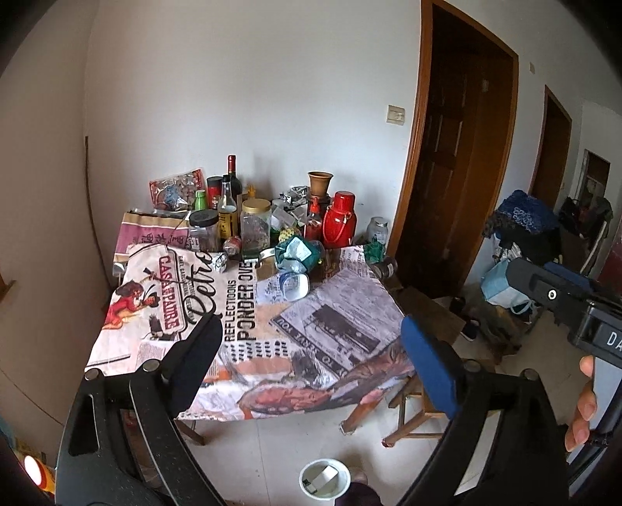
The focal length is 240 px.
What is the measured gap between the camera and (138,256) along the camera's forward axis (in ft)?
1.828

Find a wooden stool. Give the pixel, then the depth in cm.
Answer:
(413,423), 61.4 cm

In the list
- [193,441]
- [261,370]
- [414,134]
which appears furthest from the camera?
[414,134]

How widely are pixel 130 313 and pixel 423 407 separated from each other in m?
0.891

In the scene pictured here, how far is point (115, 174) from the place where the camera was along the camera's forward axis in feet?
2.353

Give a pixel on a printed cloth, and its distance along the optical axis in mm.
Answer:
(249,327), 491 mm

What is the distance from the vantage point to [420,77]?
78.2 cm

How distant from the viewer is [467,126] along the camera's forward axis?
1.280 m

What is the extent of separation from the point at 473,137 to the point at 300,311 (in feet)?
5.510

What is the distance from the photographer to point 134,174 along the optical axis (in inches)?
29.64

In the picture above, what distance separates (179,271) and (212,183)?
34.1cm

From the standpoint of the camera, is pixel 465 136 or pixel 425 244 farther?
pixel 425 244

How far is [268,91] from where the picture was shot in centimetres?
73.9

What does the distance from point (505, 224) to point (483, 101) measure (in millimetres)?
870

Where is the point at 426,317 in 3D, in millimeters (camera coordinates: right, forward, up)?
(488, 896, -281)

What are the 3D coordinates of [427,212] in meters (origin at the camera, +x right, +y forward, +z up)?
(0.985, 1.821, 0.322)

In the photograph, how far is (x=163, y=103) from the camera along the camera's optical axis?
64.7 cm

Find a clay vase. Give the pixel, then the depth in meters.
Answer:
[321, 183], 0.754 meters

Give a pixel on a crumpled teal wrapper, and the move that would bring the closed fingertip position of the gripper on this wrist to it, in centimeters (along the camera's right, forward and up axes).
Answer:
(297, 253), offset (-3.3, 49.3, 2.8)

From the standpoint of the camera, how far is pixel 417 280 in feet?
6.560

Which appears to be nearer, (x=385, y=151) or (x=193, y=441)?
(x=193, y=441)

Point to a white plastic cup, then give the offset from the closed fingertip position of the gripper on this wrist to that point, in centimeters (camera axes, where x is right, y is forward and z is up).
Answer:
[296,286], offset (-3.5, 44.8, -5.2)

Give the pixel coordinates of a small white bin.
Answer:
(325,483)
